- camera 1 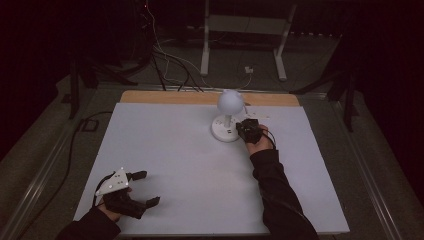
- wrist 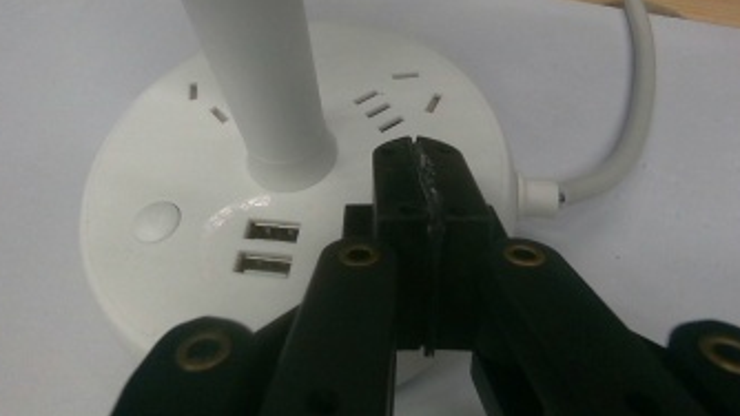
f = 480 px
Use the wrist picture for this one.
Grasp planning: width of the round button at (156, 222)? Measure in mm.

12 millimeters

